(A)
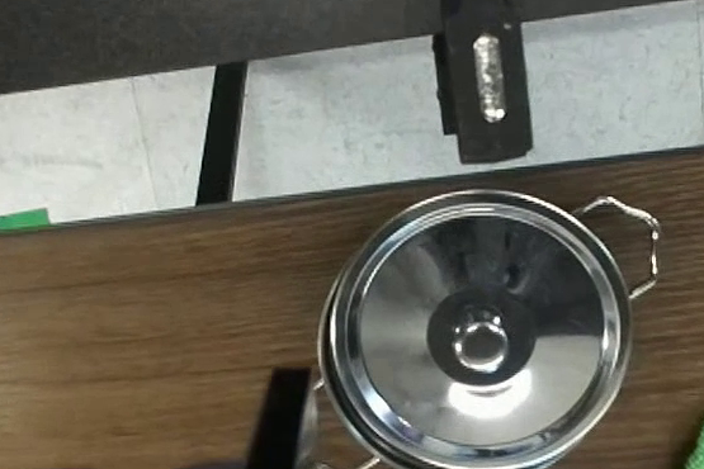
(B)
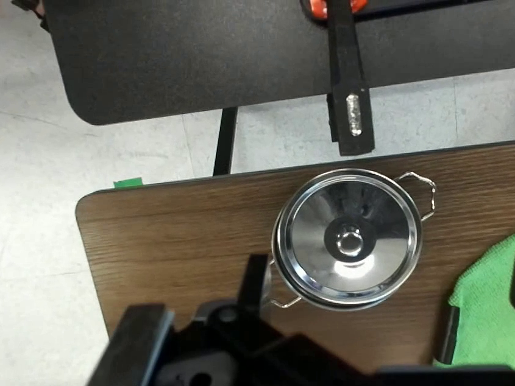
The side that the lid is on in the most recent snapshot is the right.
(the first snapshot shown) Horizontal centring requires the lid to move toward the left.
